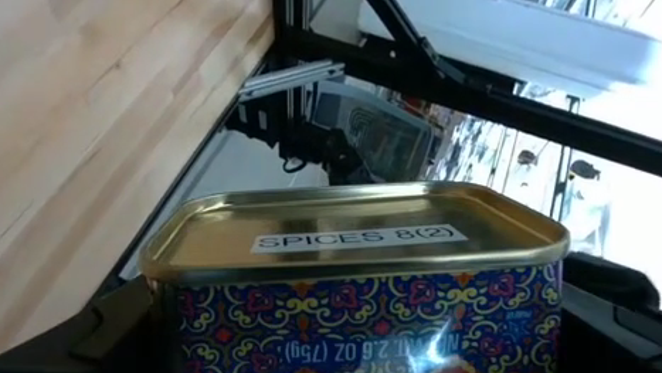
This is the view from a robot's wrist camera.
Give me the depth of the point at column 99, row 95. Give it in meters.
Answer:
approx. 0.346 m
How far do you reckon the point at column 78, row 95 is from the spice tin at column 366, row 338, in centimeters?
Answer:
approx. 33.3 cm
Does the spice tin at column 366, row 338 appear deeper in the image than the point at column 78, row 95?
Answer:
no
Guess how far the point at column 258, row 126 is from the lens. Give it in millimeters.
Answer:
approx. 808 mm
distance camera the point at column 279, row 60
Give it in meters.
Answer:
approx. 0.649 m
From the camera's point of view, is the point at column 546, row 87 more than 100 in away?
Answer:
yes
